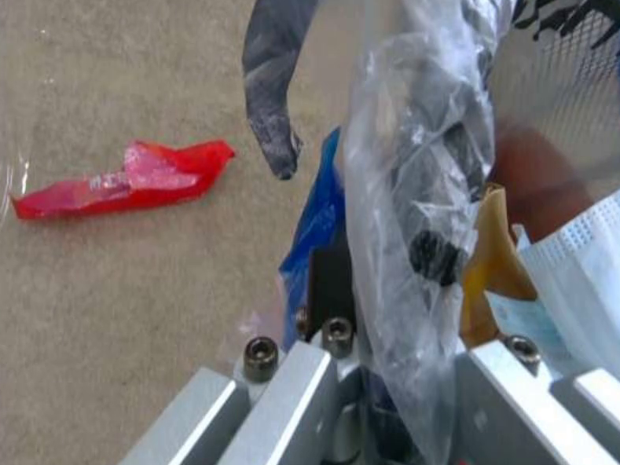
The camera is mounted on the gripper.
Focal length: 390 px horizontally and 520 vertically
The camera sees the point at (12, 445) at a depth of 362 mm.
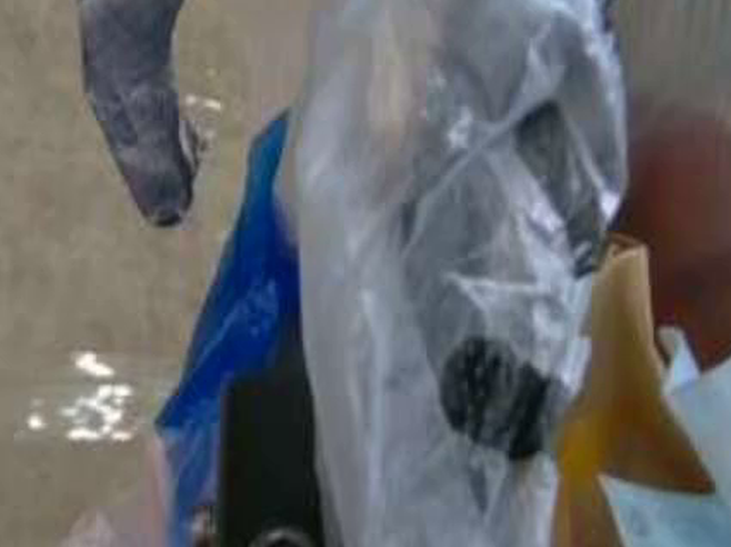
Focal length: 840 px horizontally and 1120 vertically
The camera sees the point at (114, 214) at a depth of 565 mm.
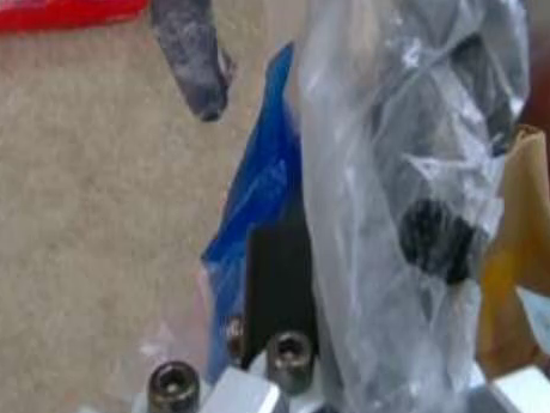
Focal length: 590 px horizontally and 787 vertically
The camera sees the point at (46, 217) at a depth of 456 mm.
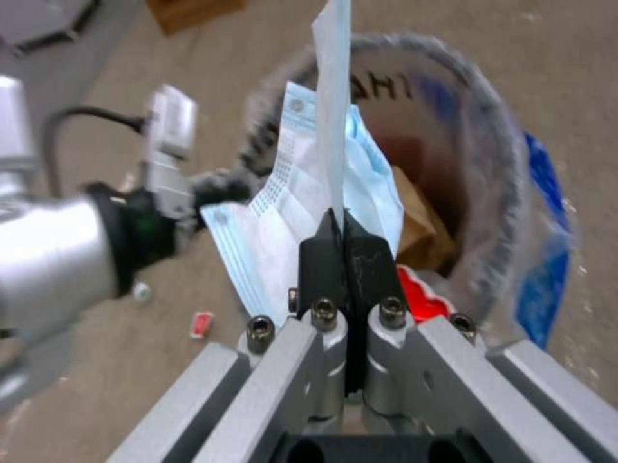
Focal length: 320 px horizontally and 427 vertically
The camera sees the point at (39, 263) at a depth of 198 mm.
